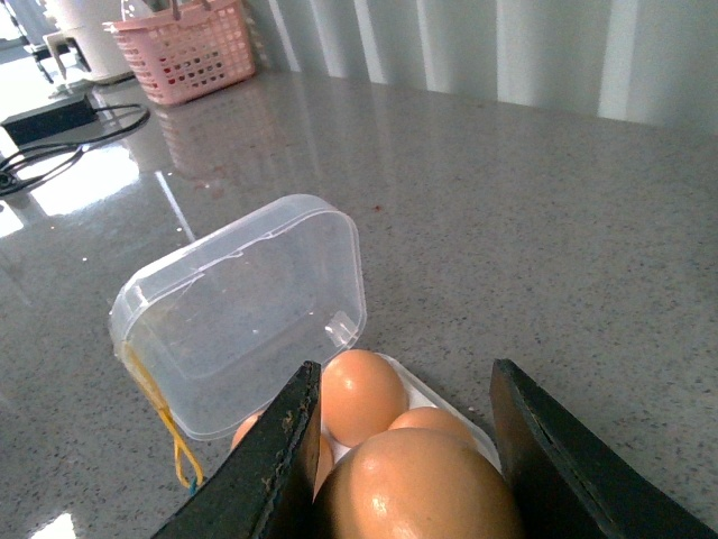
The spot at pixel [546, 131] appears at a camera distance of 493 mm.
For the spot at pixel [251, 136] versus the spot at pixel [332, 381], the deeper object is the spot at pixel [251, 136].
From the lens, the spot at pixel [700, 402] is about 215 mm away.
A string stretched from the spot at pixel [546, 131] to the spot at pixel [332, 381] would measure 426 mm.
